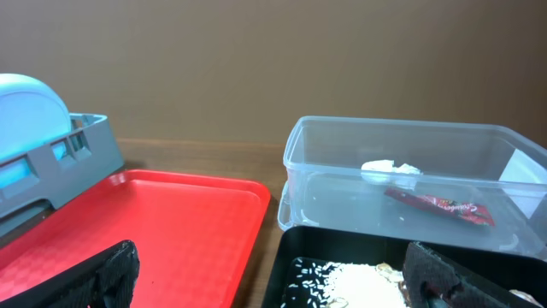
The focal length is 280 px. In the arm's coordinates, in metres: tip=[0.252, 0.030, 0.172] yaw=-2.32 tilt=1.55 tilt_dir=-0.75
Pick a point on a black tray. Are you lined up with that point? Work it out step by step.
Black tray: pixel (517, 272)
Spot straight below the gripper: below the image
Gap right in the image: about 0.243 m
Gap up in the image: about 0.129 m
Image right, in the arm's axes = (cos(yaw), sin(yaw)) = (cos(-2.32), sin(-2.32)) = (-0.681, -0.732)
Image up, in the arm's axes = (-sin(yaw), cos(yaw)) = (0.732, -0.681)
Move = gap right * image right + gap up * image up = 0.243 * (-0.681, -0.732) + 0.129 * (0.732, -0.681) = (-0.071, -0.266) m
Goal = tip + move = (0.252, 0.030) + (-0.071, -0.266) = (0.181, -0.236) m
Distance to move = sqrt((-0.071)^2 + (-0.266)^2) = 0.275 m
Lined up (within 0.02 m)? 0.275 >= 0.02, so no
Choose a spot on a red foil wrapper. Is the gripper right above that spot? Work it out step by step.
Red foil wrapper: pixel (472, 212)
Spot straight below the gripper: below the image
Gap right in the image: about 0.223 m
Gap up in the image: about 0.183 m
Image right, in the arm's axes = (cos(yaw), sin(yaw)) = (cos(-2.32), sin(-2.32)) = (-0.681, -0.732)
Image up, in the arm's axes = (-sin(yaw), cos(yaw)) = (0.732, -0.681)
Move = gap right * image right + gap up * image up = 0.223 * (-0.681, -0.732) + 0.183 * (0.732, -0.681) = (-0.018, -0.288) m
Goal = tip + move = (0.252, 0.030) + (-0.018, -0.288) = (0.234, -0.258) m
Distance to move = sqrt((-0.018)^2 + (-0.288)^2) = 0.289 m
Lined up (within 0.02 m)? 0.289 >= 0.02, so no
